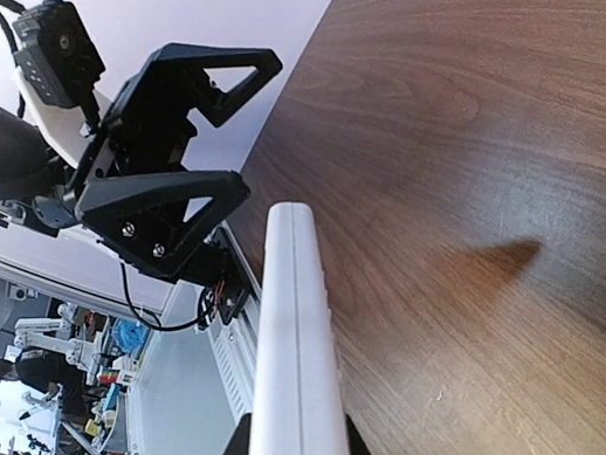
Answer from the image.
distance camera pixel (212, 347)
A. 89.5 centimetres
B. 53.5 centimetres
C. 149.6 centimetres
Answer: B
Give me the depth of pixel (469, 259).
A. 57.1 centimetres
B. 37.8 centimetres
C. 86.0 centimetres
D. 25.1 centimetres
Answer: D
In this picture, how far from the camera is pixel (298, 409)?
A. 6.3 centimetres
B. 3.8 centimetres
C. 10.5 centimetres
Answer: A
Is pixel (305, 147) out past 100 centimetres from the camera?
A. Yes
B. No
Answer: B
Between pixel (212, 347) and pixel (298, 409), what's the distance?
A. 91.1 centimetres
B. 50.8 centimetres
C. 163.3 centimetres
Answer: B
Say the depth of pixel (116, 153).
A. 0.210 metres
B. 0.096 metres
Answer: A
